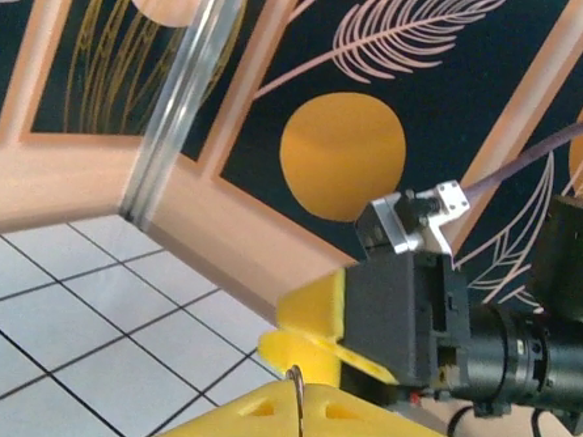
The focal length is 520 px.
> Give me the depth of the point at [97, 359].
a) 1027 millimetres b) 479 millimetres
b)
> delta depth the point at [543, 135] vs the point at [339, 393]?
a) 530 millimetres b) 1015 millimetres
a)
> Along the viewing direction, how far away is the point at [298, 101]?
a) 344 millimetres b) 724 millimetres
b)
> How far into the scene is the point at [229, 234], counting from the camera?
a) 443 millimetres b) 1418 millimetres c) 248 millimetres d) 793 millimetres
d)
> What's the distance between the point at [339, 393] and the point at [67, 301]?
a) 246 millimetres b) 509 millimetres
b)
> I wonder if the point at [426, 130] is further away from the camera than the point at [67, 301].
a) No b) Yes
b)
